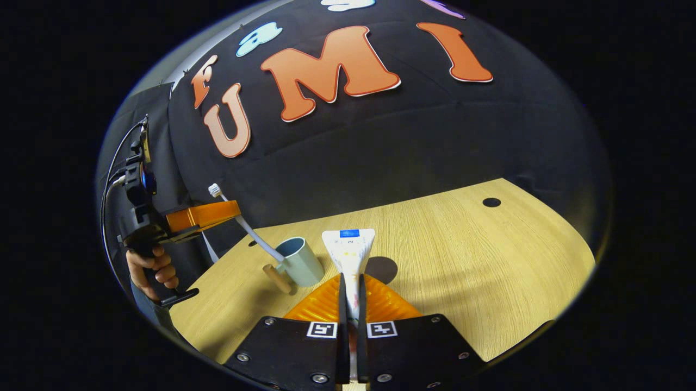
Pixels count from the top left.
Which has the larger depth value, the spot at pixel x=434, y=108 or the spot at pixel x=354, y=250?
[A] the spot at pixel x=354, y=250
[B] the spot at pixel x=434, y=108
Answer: B
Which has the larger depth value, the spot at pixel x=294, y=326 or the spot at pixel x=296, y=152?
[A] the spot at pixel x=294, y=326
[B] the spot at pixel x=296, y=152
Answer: B
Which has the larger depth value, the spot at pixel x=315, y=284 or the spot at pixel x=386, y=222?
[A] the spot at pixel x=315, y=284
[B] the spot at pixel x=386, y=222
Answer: B
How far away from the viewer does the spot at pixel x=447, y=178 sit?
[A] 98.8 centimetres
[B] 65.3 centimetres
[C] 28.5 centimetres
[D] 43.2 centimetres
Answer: D
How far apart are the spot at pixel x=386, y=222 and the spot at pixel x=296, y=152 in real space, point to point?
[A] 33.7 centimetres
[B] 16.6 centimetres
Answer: A
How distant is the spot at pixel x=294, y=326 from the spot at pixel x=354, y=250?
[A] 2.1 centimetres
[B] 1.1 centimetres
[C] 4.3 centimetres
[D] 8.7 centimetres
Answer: D
